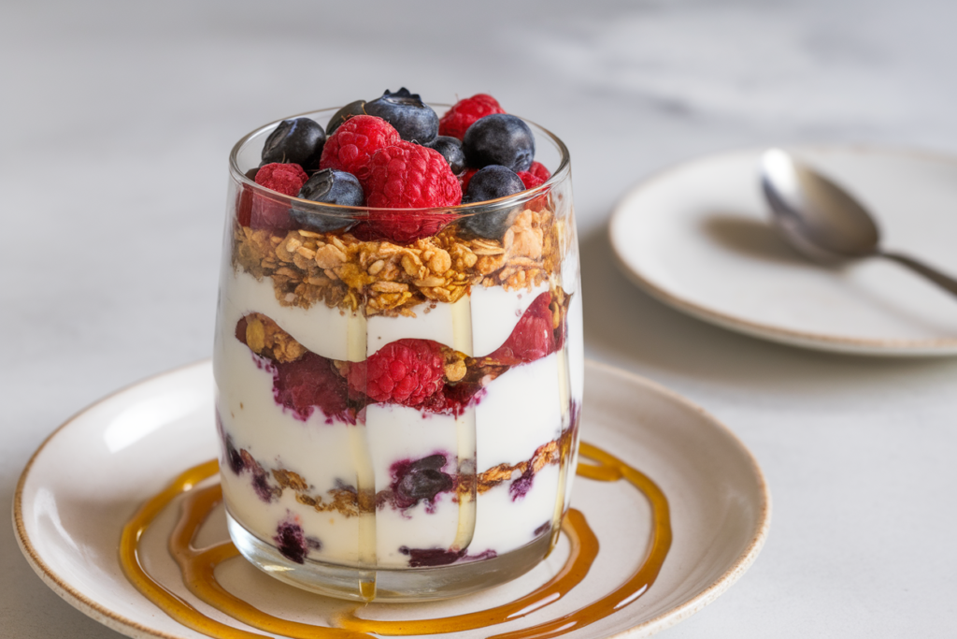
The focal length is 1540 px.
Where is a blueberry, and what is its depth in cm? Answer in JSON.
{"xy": [500, 142], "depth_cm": 33.9}
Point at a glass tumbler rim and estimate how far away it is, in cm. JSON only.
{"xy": [366, 209], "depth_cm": 31.3}
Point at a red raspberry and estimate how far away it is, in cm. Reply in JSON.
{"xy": [407, 192], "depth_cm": 31.7}
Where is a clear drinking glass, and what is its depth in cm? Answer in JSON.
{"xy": [397, 385], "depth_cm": 32.0}
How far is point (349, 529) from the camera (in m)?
0.340
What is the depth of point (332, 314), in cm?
31.9
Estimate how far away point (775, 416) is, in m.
0.478
